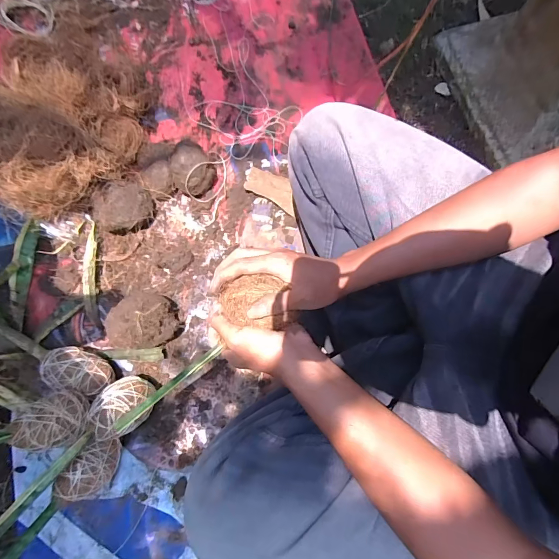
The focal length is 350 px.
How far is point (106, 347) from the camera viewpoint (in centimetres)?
55.7

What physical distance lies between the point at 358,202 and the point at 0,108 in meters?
0.490

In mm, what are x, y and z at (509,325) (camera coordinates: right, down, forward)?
(229, 46, 352)

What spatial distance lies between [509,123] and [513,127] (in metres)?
0.010

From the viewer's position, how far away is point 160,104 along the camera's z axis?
2.235 feet

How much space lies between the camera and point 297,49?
0.687 m

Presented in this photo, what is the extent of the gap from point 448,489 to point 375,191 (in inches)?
11.85

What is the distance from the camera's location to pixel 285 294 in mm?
345

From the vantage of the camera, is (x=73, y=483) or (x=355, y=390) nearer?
(x=355, y=390)

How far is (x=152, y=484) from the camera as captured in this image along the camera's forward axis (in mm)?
513

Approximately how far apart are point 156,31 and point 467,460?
2.929 ft

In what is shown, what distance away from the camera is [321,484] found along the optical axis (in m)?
0.304

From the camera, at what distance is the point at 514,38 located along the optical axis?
0.552 metres

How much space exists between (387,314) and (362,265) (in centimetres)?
11.2

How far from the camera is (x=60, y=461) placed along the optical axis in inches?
16.84

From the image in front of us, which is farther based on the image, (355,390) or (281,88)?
(281,88)

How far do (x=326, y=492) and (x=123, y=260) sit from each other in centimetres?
47.5

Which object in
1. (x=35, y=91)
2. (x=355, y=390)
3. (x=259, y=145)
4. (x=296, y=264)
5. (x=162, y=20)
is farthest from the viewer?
(x=162, y=20)

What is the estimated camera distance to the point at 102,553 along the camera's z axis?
500 mm

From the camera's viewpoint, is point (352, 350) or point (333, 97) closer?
point (352, 350)

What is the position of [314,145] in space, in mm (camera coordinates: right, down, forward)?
(43, -165, 437)

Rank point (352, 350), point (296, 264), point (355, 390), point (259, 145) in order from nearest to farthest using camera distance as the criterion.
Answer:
point (355, 390) < point (296, 264) < point (352, 350) < point (259, 145)

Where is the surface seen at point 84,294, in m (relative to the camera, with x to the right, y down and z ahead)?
(-0.315, 0.024, 0.570)
